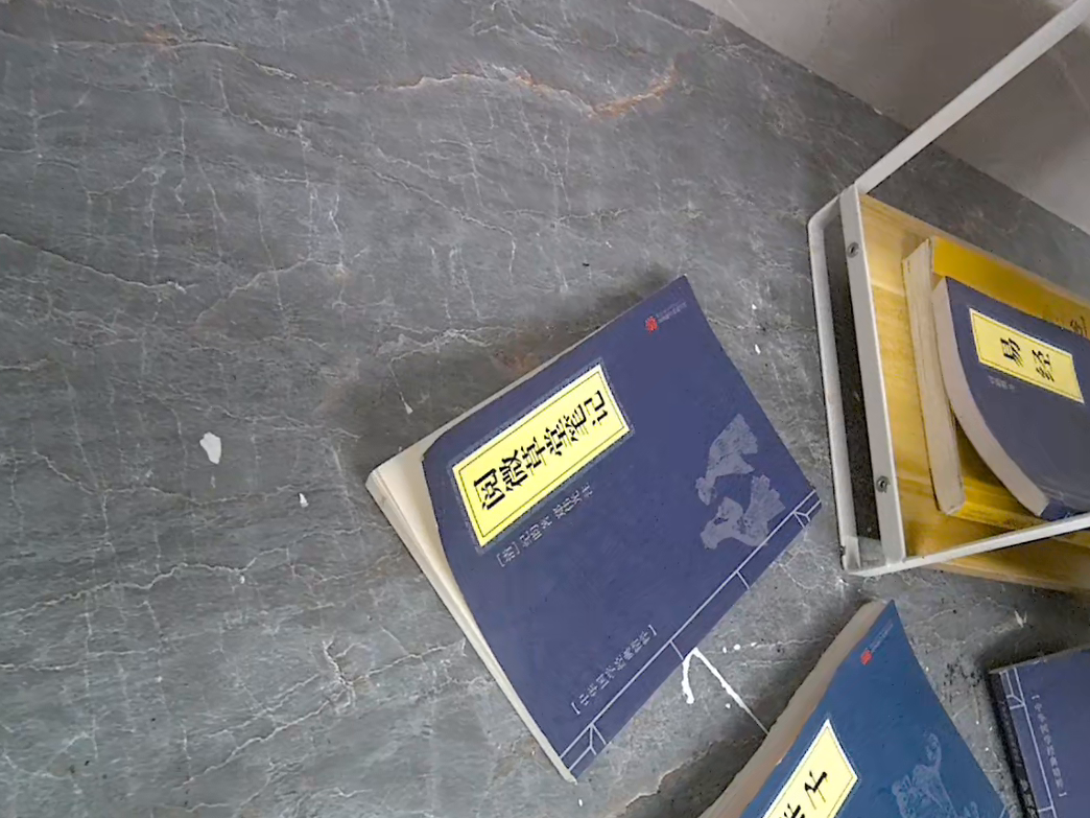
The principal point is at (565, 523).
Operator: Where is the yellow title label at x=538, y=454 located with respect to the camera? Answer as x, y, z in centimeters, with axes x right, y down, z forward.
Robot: [-1.1, -1.6, 27.4]
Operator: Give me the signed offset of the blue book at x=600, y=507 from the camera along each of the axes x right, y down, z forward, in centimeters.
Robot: [1.4, 0.3, 29.1]
